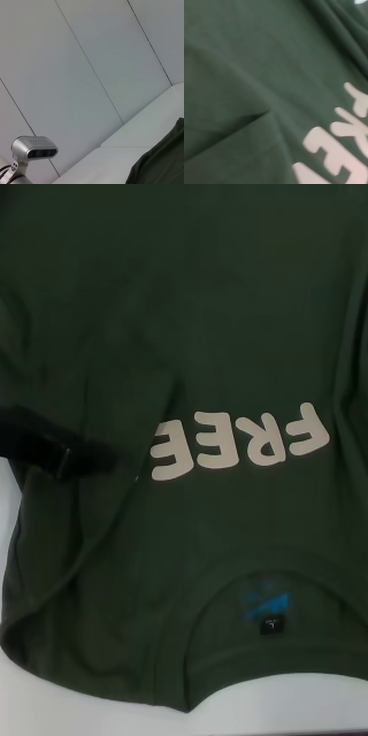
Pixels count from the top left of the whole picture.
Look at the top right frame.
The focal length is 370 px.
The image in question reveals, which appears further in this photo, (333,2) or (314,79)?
(333,2)

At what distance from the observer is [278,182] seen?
0.224 metres

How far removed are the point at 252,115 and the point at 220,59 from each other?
5.0 cm

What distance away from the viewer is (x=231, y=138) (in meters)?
0.225

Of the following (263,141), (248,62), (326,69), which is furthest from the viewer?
(326,69)

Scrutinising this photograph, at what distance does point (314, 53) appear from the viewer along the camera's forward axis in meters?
0.332

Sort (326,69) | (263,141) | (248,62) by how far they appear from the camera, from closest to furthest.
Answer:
1. (263,141)
2. (248,62)
3. (326,69)

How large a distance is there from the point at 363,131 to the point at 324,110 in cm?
3.7

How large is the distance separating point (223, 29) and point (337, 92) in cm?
10.9

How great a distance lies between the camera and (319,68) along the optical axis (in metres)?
0.322

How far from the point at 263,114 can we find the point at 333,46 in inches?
5.19

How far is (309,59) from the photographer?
1.060 ft

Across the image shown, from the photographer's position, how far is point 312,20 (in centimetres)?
36.2

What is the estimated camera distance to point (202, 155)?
21.0 centimetres

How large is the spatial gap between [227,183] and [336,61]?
176 mm

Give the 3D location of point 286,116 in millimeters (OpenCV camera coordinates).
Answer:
(8, 18, 265)

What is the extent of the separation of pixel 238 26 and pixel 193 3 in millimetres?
40

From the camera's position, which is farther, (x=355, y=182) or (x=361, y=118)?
(x=361, y=118)

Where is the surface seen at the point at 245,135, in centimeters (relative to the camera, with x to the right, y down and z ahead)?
(-1.9, 2.7, 23.1)

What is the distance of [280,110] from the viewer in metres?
0.265

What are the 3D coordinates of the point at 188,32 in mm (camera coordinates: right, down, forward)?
(-65, -44, 269)

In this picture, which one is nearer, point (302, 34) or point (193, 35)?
point (193, 35)

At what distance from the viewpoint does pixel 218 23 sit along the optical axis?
29.1 centimetres
